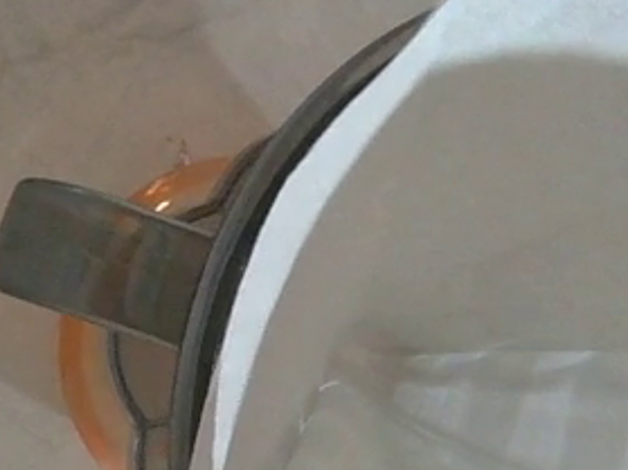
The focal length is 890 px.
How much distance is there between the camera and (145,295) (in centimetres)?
9.3

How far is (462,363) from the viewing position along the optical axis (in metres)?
0.158

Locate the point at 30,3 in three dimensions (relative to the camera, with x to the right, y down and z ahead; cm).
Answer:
(-7.5, -6.1, 24.0)

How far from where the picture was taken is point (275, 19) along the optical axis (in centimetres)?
26.7

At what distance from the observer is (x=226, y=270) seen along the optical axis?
0.289 feet

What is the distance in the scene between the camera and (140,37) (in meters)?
0.251

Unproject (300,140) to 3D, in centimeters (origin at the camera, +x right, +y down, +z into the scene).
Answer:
(-0.1, -0.9, 8.9)

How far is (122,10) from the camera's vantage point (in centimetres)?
25.0

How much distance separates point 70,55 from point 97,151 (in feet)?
0.087

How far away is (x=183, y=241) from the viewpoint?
94mm

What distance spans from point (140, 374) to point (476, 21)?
94mm

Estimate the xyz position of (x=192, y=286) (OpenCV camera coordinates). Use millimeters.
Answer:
(-13, 6, 93)

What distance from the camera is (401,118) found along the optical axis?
3.44 inches

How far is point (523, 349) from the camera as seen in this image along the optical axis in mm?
151

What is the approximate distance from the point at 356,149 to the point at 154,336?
0.098ft
